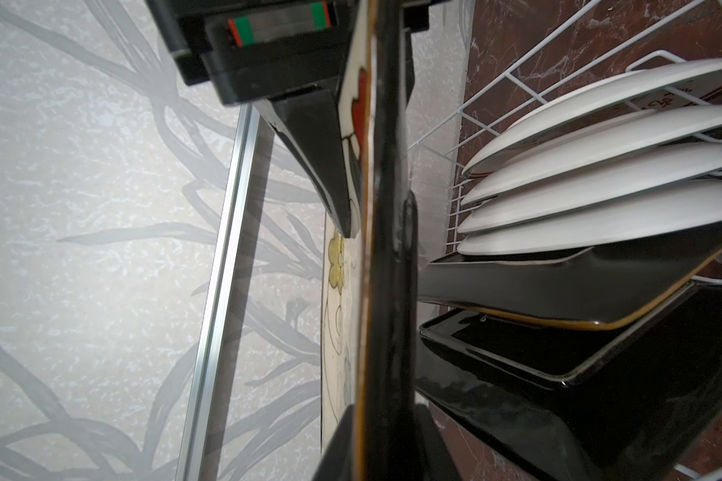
distance from fingertips to the outermost square plate located at (x=595, y=287) = 11.0 cm
